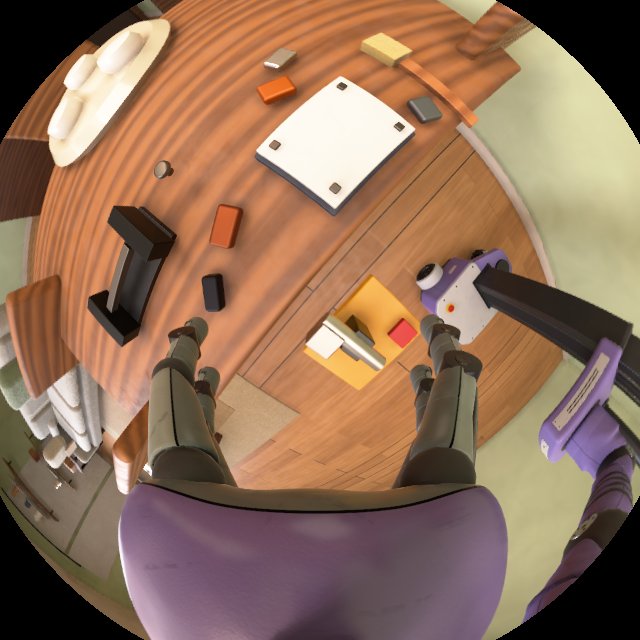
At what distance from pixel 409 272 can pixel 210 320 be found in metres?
0.998

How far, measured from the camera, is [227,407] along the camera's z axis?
4.502ft

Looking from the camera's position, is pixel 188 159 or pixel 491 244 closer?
pixel 188 159

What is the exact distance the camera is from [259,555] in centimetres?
1.5

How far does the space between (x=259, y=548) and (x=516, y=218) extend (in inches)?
66.26

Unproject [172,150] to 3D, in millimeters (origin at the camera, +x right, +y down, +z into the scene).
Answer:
(-238, -274, 222)

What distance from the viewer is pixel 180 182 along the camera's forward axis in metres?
0.246

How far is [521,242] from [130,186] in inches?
72.15

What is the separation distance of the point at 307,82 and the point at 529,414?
9.403 ft

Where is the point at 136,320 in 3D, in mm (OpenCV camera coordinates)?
(-346, 1, 314)

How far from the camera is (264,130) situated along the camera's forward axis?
224 mm

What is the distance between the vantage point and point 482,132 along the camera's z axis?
62.1 cm

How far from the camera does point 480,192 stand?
2.847 feet

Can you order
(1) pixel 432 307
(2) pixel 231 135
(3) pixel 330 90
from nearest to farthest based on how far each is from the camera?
(3) pixel 330 90, (2) pixel 231 135, (1) pixel 432 307

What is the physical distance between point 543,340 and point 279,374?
2.224 metres

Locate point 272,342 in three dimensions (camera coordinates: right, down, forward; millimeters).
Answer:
(-263, 125, 1198)

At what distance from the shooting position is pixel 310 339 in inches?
9.52

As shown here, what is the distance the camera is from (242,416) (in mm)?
1404

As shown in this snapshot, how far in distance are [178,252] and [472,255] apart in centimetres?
130.4

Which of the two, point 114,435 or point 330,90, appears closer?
point 330,90

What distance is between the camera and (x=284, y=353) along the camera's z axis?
122.2cm

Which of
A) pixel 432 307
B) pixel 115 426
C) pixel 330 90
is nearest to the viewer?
pixel 330 90

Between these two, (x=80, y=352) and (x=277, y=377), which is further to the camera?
(x=277, y=377)
